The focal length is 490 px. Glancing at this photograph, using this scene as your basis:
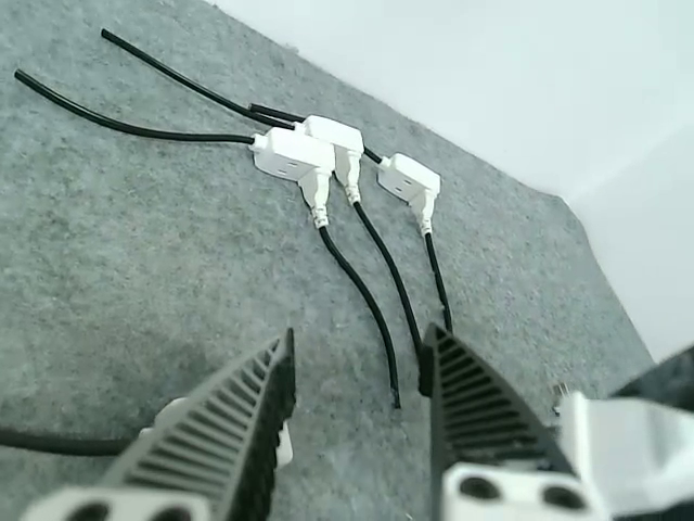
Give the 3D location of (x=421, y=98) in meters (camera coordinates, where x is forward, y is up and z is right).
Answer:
(0.548, 0.184, 0.086)

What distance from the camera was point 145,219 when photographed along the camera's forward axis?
24.6 cm

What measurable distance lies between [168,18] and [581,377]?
466 millimetres

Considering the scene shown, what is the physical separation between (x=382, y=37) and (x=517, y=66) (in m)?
0.17

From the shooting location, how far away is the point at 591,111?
2.047 ft

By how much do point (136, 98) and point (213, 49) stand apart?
0.11 metres

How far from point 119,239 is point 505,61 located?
1.525 ft

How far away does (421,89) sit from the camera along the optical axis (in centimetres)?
53.9

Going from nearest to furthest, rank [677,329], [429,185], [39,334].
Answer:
[39,334] < [429,185] < [677,329]

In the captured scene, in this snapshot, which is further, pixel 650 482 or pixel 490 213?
pixel 490 213

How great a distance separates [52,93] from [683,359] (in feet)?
0.94

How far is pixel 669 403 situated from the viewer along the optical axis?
10.2 cm

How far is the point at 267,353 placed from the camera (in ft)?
0.38

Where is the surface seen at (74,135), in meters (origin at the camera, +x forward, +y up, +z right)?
(0.247, 0.064, -0.136)

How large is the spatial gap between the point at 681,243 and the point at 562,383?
34.3 cm

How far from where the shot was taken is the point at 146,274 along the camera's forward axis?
229mm

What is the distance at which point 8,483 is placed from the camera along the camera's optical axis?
154 millimetres

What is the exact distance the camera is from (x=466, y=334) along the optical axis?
0.38 m

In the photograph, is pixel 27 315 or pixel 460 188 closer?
pixel 27 315

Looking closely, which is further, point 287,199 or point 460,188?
point 460,188

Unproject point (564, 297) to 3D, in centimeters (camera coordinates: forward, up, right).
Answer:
(54.8, -3.9, 24.6)

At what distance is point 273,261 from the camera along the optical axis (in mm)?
287

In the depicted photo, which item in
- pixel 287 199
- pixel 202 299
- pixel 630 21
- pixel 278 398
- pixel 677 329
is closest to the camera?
pixel 278 398
